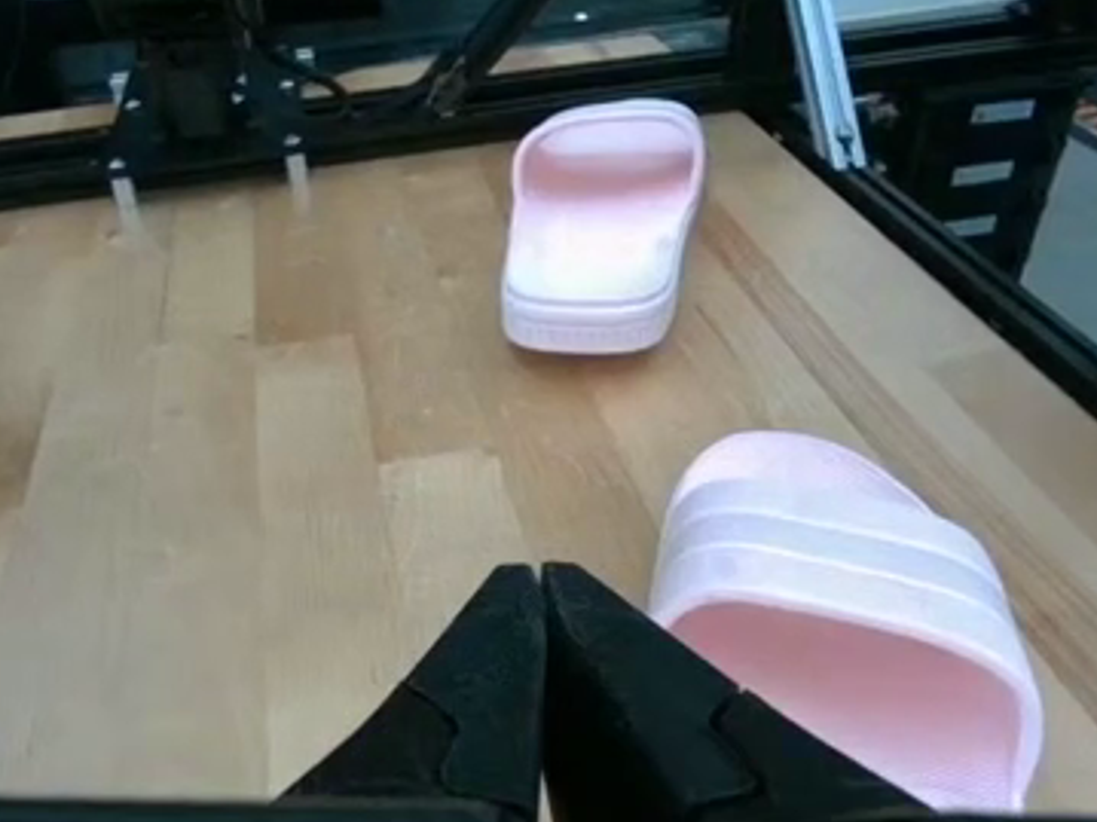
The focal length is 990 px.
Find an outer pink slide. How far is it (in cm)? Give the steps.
Position in the image: (612, 157)
Edges: (515, 219), (689, 234)
Apparent span = sqrt((689 - 515)^2 + (234 - 219)^2) = 175 px
Actual span: about 8.4 cm
Distance from the camera = focal length * actual span / apparent span = 990 * 8.4 / 175 = 47.5 cm
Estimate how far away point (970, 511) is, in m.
0.35
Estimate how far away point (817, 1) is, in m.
0.59
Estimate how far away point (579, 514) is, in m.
0.36
